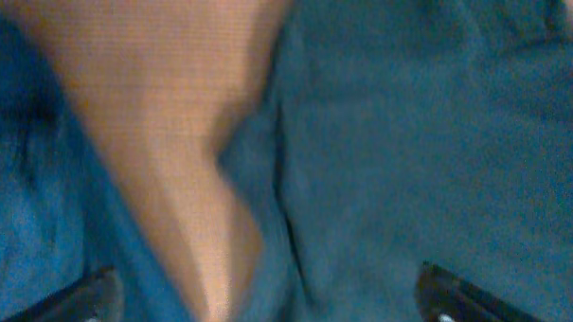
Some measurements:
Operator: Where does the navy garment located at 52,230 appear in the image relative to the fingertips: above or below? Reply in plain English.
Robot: In the image, the navy garment located at 52,230 is above the fingertips.
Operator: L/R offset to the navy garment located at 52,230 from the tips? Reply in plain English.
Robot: The left/right gap between the gripper fingers and the navy garment located at 52,230 measures 9.9 cm left.
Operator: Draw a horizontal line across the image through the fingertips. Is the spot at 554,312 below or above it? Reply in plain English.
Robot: The spot at 554,312 appears below the fingertips in the image.
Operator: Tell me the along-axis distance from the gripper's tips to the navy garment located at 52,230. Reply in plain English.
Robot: The axial distance from the jaws to the navy garment located at 52,230 is 4.2 cm.
